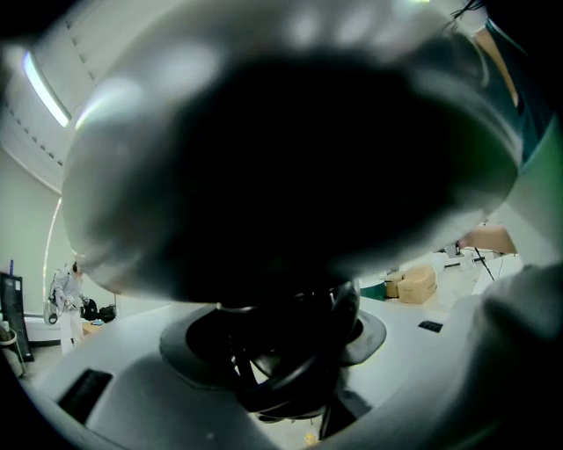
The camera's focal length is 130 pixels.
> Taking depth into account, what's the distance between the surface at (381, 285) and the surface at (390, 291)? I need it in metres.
0.310
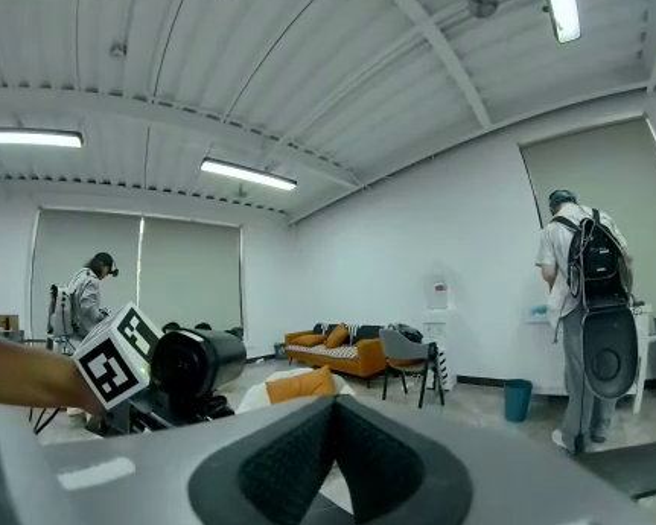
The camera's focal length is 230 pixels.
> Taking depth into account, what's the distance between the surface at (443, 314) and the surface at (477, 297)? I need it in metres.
0.446
